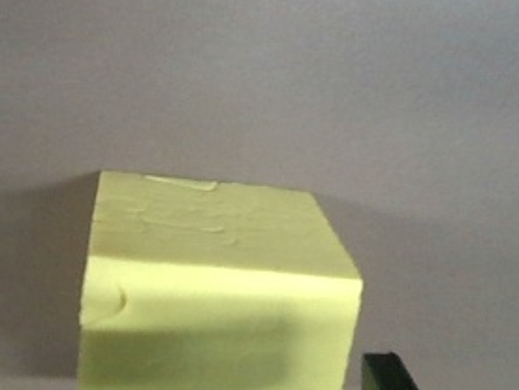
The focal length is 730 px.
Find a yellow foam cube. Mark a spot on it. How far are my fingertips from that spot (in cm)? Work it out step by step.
Where the fingertips would meet: at (150, 366), depth ≈ 16.4 cm
Yellow foam cube: at (220, 294), depth ≈ 16.2 cm
Forward = object depth - fingertip depth = 16.2 - 16.4 = -0.2 cm
Right of the fingertips ≈ 1.6 cm
Down from the fingertips ≈ -1.7 cm
Distance = √(forward² + right² + down²) = √((-0.2)² + 1.6² + (-1.7)²) = 2.3 cm
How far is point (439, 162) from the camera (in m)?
0.224
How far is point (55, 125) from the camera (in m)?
0.211
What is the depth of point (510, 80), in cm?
22.0
